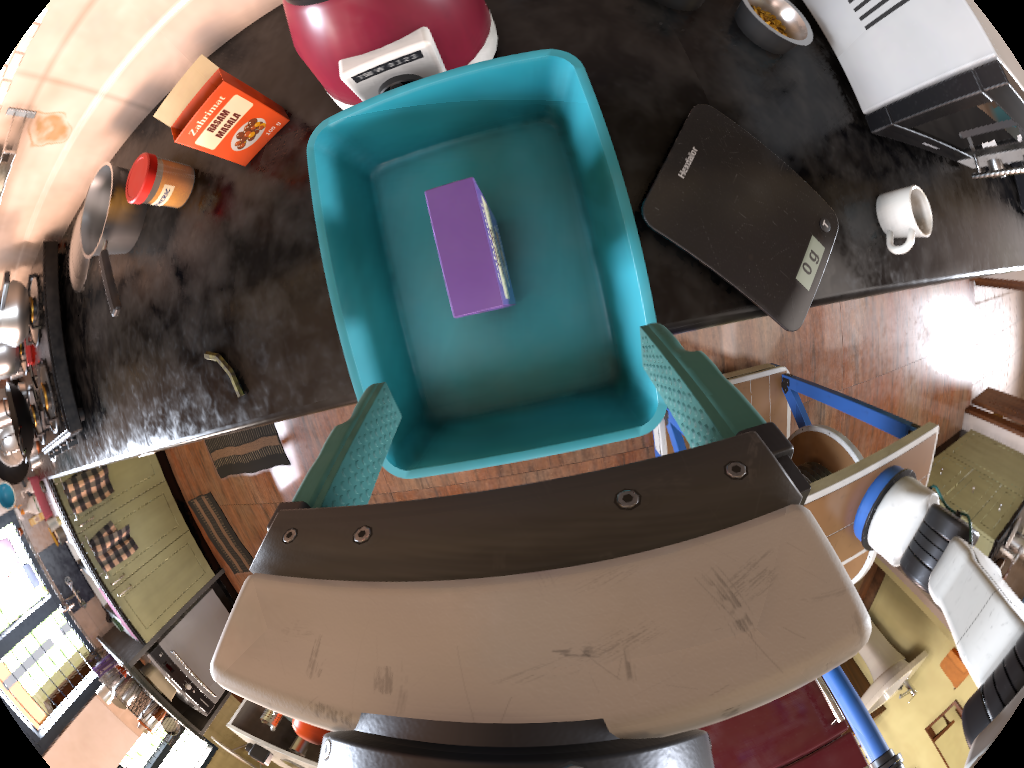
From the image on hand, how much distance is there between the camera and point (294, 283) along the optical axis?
348mm

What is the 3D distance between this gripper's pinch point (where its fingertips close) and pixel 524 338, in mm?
194

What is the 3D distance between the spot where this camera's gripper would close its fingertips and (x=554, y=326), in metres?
0.20

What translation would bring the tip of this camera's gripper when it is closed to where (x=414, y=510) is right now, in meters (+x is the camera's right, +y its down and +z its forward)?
(-0.019, 0.029, -0.086)

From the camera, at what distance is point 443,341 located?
34.8 cm

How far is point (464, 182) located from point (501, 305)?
0.08 meters

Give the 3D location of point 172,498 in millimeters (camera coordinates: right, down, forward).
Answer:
(-2155, 727, 1493)

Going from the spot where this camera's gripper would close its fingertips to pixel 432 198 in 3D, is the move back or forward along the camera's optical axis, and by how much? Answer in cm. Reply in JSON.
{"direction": "forward", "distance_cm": 4.8}

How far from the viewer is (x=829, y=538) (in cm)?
45.0

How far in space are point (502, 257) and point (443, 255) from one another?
0.304 ft

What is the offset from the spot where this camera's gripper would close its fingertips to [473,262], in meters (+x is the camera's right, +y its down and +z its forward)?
(-0.024, -0.069, 0.056)

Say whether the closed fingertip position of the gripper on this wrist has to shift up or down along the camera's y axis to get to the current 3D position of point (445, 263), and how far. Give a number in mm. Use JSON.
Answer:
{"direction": "up", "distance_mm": 69}

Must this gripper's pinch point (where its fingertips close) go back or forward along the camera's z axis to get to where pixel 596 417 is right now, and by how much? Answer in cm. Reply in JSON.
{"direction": "forward", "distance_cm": 13.5}

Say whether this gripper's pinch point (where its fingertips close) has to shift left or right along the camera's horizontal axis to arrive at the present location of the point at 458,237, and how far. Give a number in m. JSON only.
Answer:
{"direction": "left", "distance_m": 0.033}

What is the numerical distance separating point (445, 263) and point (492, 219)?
0.09 m

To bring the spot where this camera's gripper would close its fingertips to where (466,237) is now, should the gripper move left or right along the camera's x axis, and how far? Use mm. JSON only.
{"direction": "left", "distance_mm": 28}

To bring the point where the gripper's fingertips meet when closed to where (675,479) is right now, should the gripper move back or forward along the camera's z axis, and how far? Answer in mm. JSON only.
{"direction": "back", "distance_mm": 95}

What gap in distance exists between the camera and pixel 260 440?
1.43 metres

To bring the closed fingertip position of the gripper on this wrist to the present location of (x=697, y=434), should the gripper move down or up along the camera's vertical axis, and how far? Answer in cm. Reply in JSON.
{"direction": "down", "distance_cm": 1.9}

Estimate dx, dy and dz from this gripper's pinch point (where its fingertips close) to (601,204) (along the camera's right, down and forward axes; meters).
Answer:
(0.070, -0.137, 0.103)
